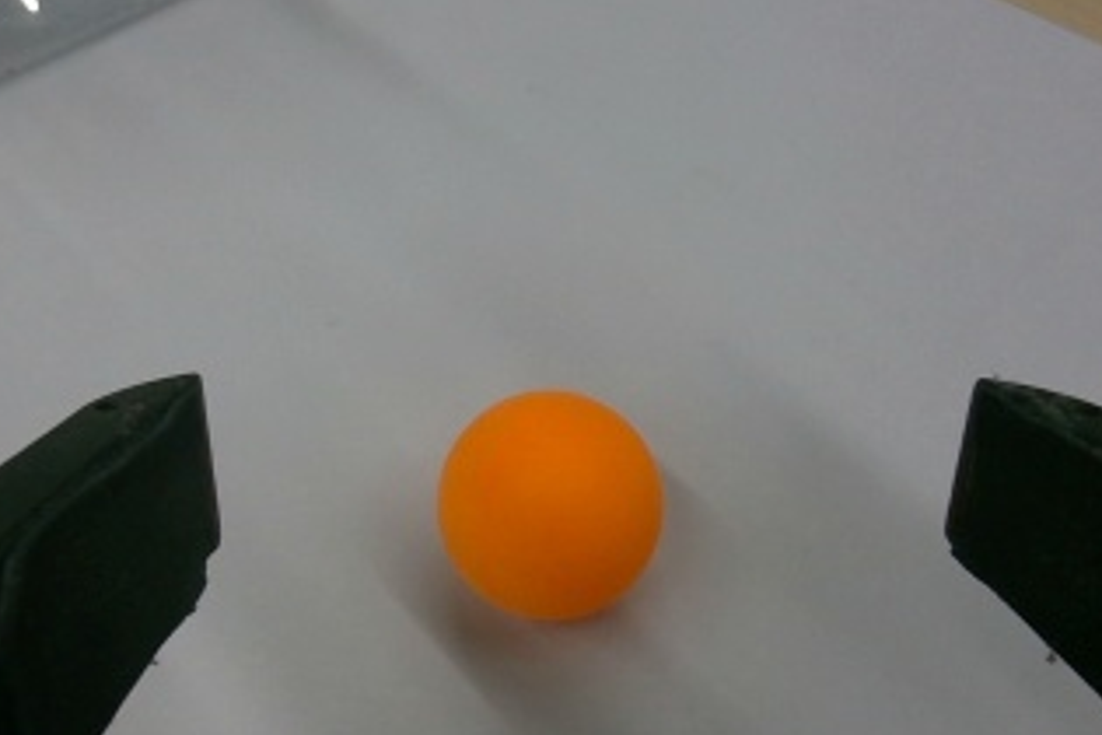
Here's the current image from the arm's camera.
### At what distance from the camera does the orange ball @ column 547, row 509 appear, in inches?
4.6 inches

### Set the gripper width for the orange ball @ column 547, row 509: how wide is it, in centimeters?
3.7 centimeters

